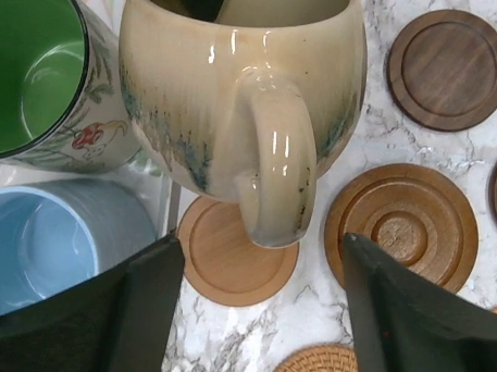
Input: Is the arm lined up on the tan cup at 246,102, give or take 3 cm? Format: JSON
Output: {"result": false}
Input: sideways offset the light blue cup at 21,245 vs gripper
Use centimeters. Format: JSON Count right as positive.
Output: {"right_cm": -17.7}
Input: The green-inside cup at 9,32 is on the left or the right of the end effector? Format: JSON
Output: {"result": "left"}
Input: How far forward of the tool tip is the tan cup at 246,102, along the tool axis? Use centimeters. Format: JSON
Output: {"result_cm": 2.2}
